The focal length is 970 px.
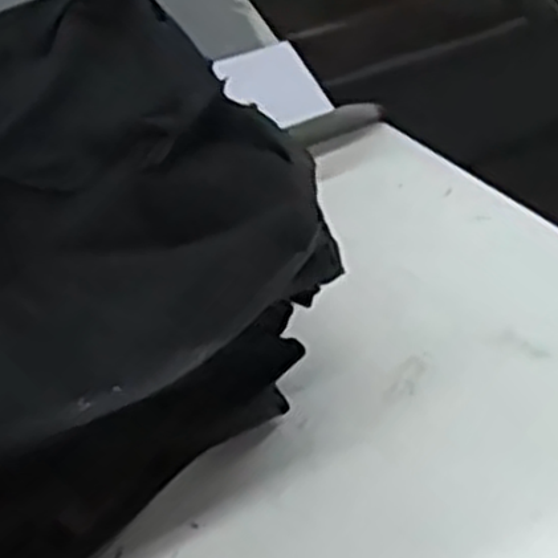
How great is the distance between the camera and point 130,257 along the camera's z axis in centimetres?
45.3

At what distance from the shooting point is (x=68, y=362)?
1.350 ft

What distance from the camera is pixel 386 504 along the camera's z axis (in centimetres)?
49.0

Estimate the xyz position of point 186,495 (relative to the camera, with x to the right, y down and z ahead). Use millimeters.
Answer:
(-47, 109, 485)

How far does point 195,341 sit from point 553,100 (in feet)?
4.71

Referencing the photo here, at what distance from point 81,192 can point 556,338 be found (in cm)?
30.3

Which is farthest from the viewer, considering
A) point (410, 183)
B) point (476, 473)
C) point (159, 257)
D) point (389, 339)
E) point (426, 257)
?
point (410, 183)

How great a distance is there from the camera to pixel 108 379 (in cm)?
41.2

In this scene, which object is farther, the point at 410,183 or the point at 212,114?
the point at 410,183

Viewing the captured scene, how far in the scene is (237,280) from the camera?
44.7 cm

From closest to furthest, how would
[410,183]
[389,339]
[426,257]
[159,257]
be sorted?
[159,257]
[389,339]
[426,257]
[410,183]

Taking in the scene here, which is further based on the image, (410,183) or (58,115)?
(410,183)

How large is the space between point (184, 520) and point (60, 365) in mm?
113

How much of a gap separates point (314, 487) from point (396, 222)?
0.24 m

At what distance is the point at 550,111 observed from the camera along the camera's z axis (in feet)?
5.67

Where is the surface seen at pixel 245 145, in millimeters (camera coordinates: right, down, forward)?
(-17, -66, 480)

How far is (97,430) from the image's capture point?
0.41m

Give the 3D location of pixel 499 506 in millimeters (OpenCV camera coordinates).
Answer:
(108, 113, 494)

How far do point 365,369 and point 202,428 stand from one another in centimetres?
13.8

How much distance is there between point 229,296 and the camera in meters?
0.44

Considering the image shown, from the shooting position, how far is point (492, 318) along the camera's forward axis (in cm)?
61.4

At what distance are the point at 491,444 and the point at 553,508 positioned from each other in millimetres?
45
